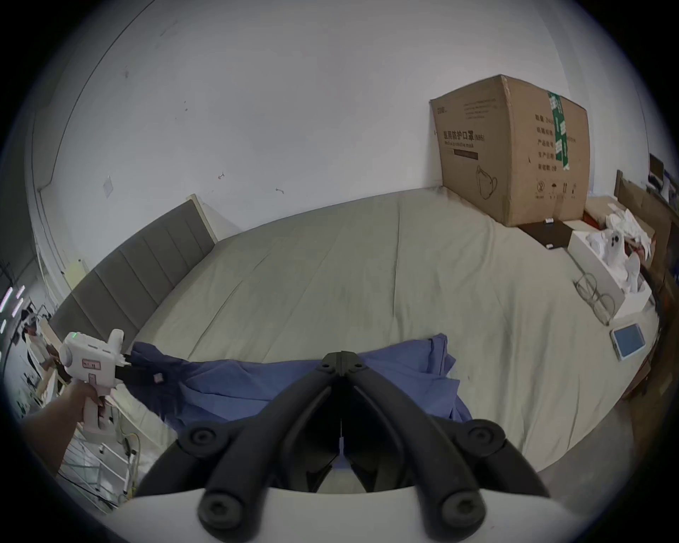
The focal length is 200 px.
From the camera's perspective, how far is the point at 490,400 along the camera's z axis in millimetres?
186

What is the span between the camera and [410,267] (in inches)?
18.31

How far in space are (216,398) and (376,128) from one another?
1.188m

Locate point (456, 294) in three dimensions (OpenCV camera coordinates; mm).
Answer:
(235, 45, 359)

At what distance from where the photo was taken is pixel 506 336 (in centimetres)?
25.0

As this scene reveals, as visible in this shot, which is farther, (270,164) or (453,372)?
(270,164)

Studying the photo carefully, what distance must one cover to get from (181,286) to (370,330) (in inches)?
36.86

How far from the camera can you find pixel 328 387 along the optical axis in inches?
2.97

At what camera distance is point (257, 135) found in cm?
87.3

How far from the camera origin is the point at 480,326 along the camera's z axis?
11.21 inches

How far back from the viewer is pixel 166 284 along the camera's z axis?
0.779m

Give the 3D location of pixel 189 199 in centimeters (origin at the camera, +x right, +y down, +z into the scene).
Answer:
(-99.0, -48.1, 103.1)

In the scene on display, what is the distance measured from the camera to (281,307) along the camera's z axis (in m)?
0.468

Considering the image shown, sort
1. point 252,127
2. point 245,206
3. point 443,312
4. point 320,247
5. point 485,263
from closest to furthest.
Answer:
point 443,312 → point 485,263 → point 320,247 → point 252,127 → point 245,206

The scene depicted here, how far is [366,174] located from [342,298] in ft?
2.693

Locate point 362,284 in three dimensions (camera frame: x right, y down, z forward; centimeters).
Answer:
(5.3, 2.9, 46.1)

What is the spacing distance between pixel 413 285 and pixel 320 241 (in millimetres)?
399

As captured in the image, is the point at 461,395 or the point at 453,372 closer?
the point at 461,395

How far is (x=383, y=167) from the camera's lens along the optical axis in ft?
3.181

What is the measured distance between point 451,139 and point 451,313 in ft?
2.800

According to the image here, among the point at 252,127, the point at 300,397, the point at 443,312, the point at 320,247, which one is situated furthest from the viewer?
the point at 252,127

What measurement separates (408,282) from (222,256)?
0.911m

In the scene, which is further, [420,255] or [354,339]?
[420,255]
